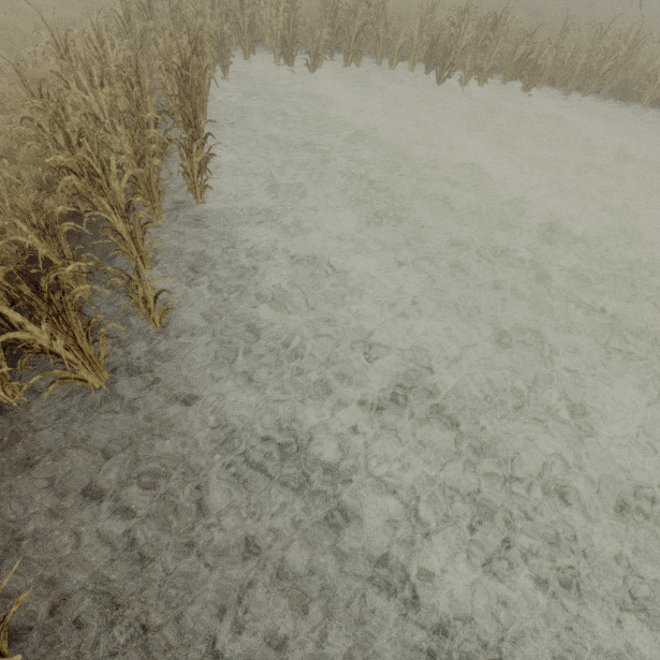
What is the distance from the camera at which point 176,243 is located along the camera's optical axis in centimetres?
569

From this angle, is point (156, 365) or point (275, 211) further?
point (275, 211)

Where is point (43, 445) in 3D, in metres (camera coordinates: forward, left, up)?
(3.59, 2.99, -1.21)

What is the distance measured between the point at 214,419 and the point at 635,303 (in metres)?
7.41

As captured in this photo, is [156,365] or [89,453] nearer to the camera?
[89,453]

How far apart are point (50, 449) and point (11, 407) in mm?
744

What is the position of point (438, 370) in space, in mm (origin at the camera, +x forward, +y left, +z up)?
(4781, -1505, -566)

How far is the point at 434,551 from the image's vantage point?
136 inches

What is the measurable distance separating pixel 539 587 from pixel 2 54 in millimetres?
14329

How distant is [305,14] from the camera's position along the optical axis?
13.6m

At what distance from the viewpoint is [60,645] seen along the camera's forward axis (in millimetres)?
2729

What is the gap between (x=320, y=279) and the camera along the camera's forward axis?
220 inches

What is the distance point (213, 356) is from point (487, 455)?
11.9ft

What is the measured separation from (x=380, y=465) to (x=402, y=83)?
12711 millimetres

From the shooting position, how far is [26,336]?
116 inches

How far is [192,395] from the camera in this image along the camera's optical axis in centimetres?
412

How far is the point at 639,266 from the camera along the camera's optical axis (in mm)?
6952

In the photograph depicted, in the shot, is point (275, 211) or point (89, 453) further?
point (275, 211)

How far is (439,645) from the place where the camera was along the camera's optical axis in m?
3.01

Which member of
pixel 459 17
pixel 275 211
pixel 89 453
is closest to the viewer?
pixel 89 453

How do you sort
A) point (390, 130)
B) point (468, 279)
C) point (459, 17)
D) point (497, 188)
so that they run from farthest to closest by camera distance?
1. point (459, 17)
2. point (390, 130)
3. point (497, 188)
4. point (468, 279)

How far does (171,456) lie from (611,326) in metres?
6.90

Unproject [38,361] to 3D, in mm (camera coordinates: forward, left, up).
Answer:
(4137, 3521, -374)
